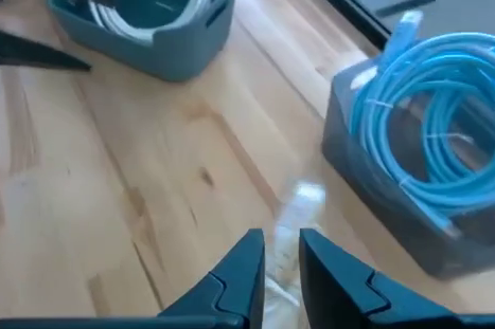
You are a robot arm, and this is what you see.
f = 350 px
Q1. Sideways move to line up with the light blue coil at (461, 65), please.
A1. 0.154 m right

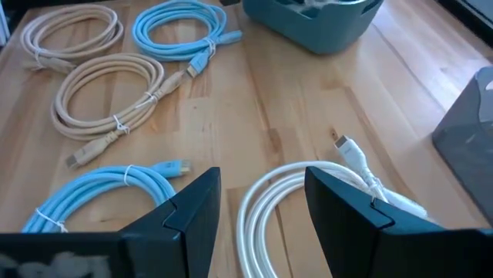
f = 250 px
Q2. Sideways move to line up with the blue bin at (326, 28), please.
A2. 0.089 m right

